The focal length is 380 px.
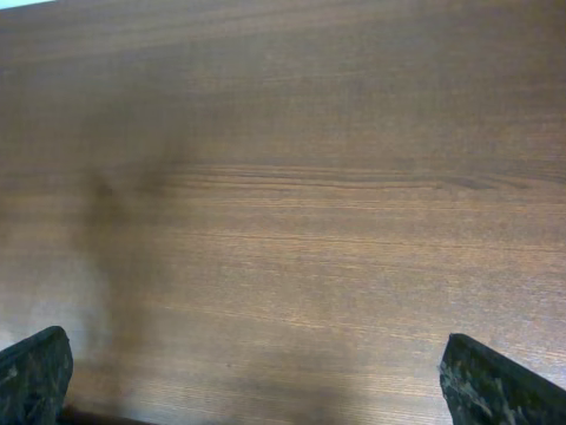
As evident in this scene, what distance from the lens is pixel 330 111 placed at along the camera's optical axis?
55.3 centimetres

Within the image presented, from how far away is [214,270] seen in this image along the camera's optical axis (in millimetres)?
512

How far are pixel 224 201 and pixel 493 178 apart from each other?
346mm

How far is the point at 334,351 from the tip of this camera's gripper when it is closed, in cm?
38.8

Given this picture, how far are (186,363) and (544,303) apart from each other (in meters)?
0.420

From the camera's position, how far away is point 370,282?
1.542ft

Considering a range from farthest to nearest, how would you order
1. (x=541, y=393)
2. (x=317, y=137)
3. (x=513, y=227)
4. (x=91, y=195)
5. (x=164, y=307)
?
(x=91, y=195), (x=317, y=137), (x=164, y=307), (x=513, y=227), (x=541, y=393)

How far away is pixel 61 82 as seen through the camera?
0.681 meters

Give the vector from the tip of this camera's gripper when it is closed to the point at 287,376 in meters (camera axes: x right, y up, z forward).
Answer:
(0.010, -0.159, 0.361)

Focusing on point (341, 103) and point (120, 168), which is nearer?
point (341, 103)

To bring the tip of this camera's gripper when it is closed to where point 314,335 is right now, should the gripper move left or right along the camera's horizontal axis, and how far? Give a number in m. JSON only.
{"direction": "right", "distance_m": 0.043}

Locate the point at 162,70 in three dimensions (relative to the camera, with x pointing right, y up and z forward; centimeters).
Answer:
(-20.7, 24.3, 64.1)

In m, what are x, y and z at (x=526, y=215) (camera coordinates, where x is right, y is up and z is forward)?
(0.283, -0.003, 0.461)

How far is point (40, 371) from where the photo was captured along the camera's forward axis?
7.8 cm

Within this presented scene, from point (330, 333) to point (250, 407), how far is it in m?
0.130

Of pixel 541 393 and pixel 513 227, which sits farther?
pixel 513 227

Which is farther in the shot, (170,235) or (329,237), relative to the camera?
(170,235)

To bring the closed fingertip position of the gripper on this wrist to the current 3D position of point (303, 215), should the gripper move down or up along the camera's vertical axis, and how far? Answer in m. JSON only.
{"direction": "up", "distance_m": 0.031}

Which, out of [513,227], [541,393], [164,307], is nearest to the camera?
[541,393]

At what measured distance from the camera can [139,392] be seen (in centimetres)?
48.1

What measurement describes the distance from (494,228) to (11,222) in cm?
71.3

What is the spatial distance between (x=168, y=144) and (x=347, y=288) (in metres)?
0.346

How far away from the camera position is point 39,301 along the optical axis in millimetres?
549

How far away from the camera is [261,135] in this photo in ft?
1.845

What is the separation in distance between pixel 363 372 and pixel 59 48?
0.772 m

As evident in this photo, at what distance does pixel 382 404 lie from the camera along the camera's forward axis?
1.408 feet

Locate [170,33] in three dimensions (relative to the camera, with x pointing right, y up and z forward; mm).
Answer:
(-200, 317, 663)
